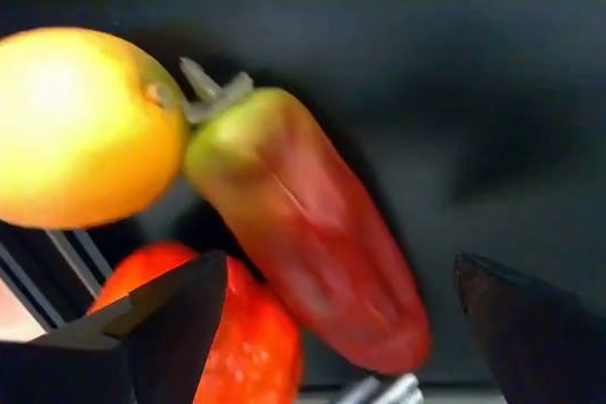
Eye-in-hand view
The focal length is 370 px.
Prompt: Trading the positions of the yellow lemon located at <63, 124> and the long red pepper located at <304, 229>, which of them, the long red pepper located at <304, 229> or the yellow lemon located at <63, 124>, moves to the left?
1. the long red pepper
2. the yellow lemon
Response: 1. the long red pepper

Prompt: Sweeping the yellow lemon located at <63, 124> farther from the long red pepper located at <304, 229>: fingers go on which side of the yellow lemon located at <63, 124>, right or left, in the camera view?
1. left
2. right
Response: 2. right

